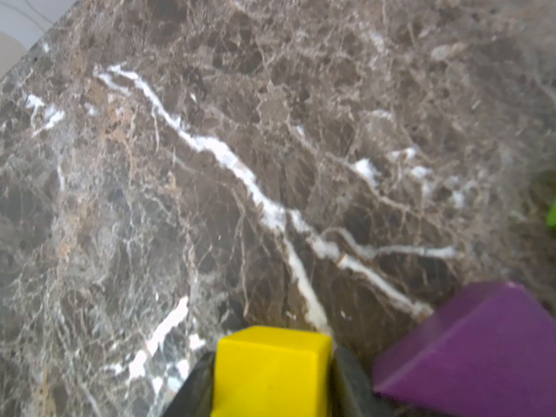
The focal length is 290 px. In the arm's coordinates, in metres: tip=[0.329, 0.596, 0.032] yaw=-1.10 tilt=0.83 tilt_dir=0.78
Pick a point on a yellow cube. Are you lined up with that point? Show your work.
Yellow cube: pixel (269, 394)
Where the gripper would land if lowered vertically: (276, 364)
Gap right in the image ≈ 0.004 m
Gap up in the image ≈ -0.003 m
Image right, in the arm's axes = (cos(yaw), sin(yaw)) = (cos(-1.10), sin(-1.10)) = (0.454, -0.891)
Image up, in the arm's axes = (-sin(yaw), cos(yaw)) = (0.891, 0.454)
Move = gap right × image right + gap up × image up = 0.004 × (0.454, -0.891) + (-0.003) × (0.891, 0.454) = (-0.001, -0.005) m
Goal = tip + move = (0.329, 0.596) + (-0.001, -0.005) = (0.328, 0.591) m
Length of the move = √((-0.001)² + (-0.005)²) = 0.005 m
Lined up (within 0.02 m)? 0.005 < 0.02, so yes
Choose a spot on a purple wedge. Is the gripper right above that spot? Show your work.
Purple wedge: pixel (487, 355)
Where the gripper would land if lowered vertically: (276, 364)
Gap right in the image ≈ 0.056 m
Gap up in the image ≈ 0.009 m
Image right, in the arm's axes = (cos(yaw), sin(yaw)) = (cos(-1.10), sin(-1.10)) = (0.454, -0.891)
Image up, in the arm's axes = (-sin(yaw), cos(yaw)) = (0.891, 0.454)
Move = gap right × image right + gap up × image up = 0.056 × (0.454, -0.891) + 0.009 × (0.891, 0.454) = (0.033, -0.046) m
Goal = tip + move = (0.329, 0.596) + (0.033, -0.046) = (0.362, 0.550) m
Length of the move = √(0.033² + (-0.046)²) = 0.057 m
Lined up (within 0.02 m)? 0.057 ≥ 0.02, so no
